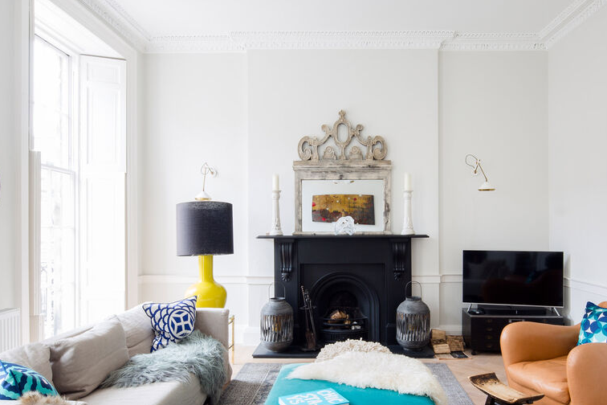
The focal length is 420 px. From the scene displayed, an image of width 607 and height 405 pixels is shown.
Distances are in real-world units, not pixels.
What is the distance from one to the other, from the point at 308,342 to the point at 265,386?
39.2 inches

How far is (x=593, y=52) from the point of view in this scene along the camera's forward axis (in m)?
3.68

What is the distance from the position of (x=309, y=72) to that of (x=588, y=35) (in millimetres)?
2761

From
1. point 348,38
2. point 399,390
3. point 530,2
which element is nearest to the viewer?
point 399,390

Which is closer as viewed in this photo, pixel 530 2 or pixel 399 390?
pixel 399 390

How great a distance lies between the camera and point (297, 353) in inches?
163

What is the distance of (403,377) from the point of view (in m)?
2.20

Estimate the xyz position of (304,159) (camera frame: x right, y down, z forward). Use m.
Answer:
(0.03, -0.46, 4.59)

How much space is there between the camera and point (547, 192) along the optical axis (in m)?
4.40

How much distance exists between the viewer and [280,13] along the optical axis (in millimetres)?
4233

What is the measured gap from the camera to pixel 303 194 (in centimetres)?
460

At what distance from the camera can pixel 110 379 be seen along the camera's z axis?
242cm

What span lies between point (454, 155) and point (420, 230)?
924 millimetres

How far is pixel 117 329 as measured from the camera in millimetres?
2647

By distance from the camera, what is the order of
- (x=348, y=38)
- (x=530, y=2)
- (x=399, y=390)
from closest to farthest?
(x=399, y=390) → (x=530, y=2) → (x=348, y=38)

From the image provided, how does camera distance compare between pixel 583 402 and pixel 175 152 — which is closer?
pixel 583 402

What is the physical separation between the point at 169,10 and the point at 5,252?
2.63m

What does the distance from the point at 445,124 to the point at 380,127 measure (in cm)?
73

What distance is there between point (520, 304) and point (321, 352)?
232 centimetres

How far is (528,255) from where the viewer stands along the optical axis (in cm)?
402

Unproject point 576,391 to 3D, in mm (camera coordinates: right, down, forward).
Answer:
(1594, 1101, 2216)

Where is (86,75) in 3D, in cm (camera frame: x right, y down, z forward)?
(-217, -126, 454)
